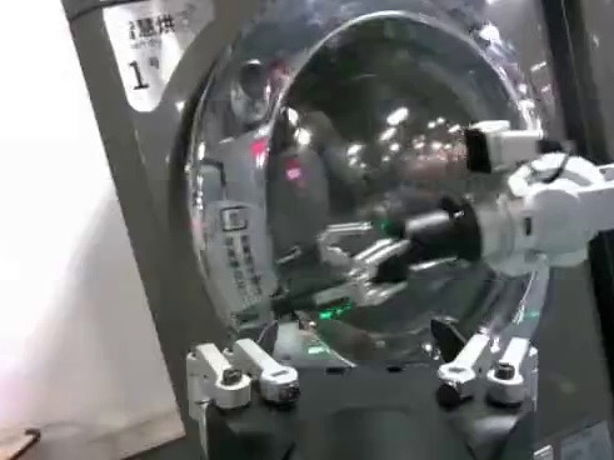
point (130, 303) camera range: 1153 mm.
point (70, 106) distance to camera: 1126 mm.
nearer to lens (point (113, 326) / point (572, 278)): Point (572, 278).
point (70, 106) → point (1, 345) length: 626 mm.
